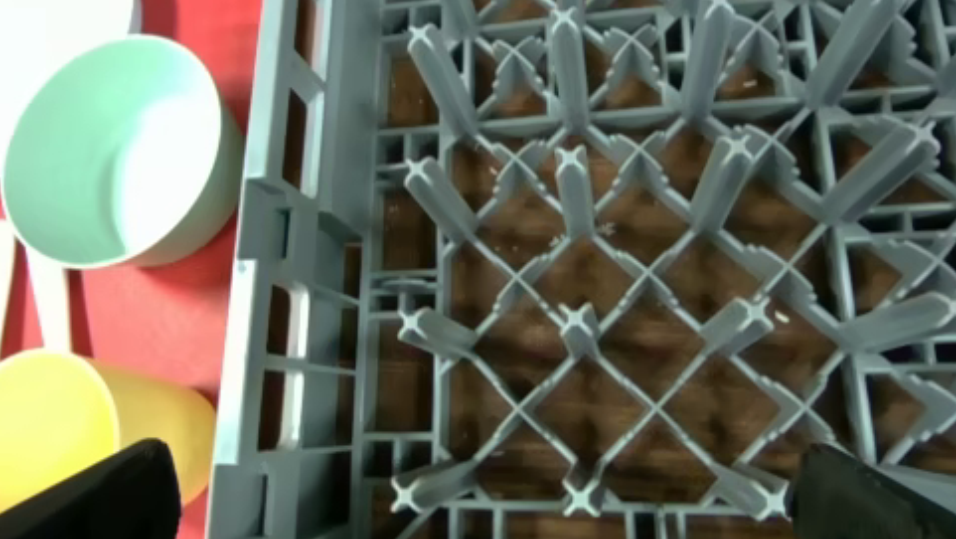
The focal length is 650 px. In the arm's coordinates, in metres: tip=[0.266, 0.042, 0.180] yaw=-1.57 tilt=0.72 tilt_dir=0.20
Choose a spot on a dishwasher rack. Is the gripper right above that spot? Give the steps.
Dishwasher rack: pixel (652, 179)
Going straight down, the gripper lands at: (561, 440)
Error right in the picture ≈ 0.042 m
Error up in the picture ≈ 0.110 m
Picture right, in the arm's axes = (cos(yaw), sin(yaw)) = (cos(-1.57), sin(-1.57)) = (0.001, -1.000)
Picture up, in the arm's axes = (-sin(yaw), cos(yaw)) = (1.000, 0.001)
Move = error right · picture right + error up · picture up = 0.042 · (0.001, -1.000) + 0.110 · (1.000, 0.001) = (0.110, -0.042) m
Target = tip + move = (0.266, 0.042) + (0.110, -0.042) = (0.376, 0.000) m
Distance to move = √(0.110² + (-0.042)²) = 0.118 m
Lined up (within 0.02 m)? 0.118 ≥ 0.02, so no
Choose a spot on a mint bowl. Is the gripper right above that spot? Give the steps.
Mint bowl: pixel (116, 150)
Going straight down, the gripper lands at: (561, 440)
Error right in the picture ≈ -0.241 m
Error up in the picture ≈ 0.148 m
Picture right, in the arm's axes = (cos(yaw), sin(yaw)) = (cos(-1.57), sin(-1.57)) = (0.001, -1.000)
Picture up, in the arm's axes = (-sin(yaw), cos(yaw)) = (1.000, 0.001)
Move = error right · picture right + error up · picture up = -0.241 · (0.001, -1.000) + 0.148 · (1.000, 0.001) = (0.148, 0.241) m
Target = tip + move = (0.266, 0.042) + (0.148, 0.241) = (0.414, 0.283) m
Distance to move = √(0.148² + 0.241²) = 0.283 m
Lined up (within 0.02 m)? 0.283 ≥ 0.02, so no
